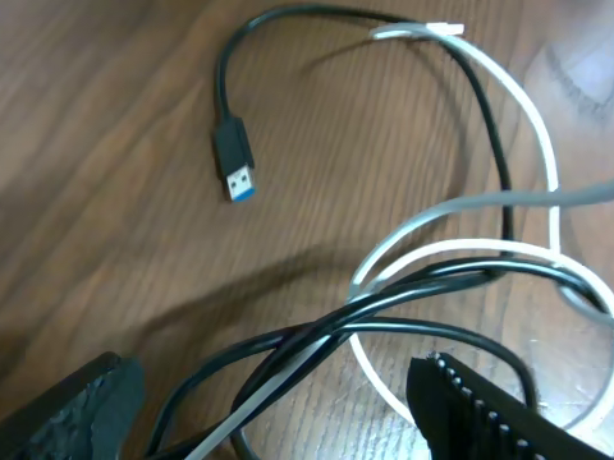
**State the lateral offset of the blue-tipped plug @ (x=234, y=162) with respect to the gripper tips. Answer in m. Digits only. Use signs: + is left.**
0.019

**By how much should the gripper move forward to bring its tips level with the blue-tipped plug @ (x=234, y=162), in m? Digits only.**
0.114

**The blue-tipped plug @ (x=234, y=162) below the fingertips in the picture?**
no

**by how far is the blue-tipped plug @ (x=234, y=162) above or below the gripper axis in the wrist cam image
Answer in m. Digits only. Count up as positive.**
0.016

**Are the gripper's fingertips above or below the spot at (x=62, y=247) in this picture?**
below

